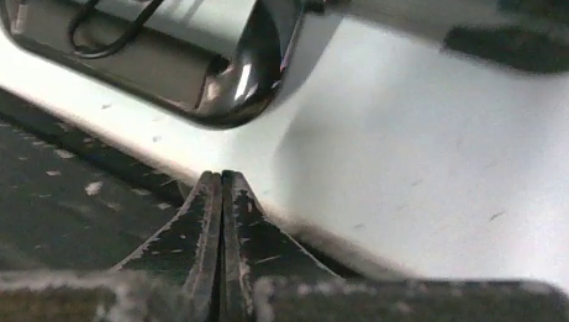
Which of the two, the point at 391,241 or the point at 314,52, is further from the camera?

The point at 314,52.

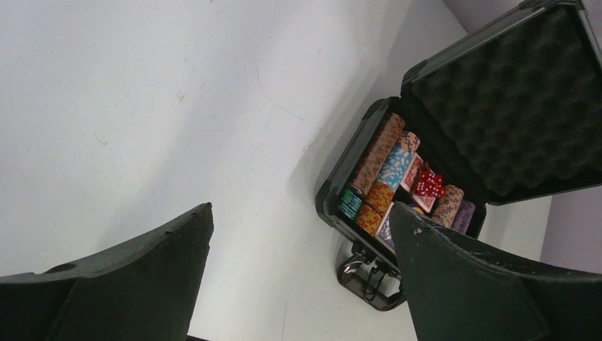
Which of the two, the point at 257,86 or the point at 28,168, is further from the camera?

The point at 257,86.

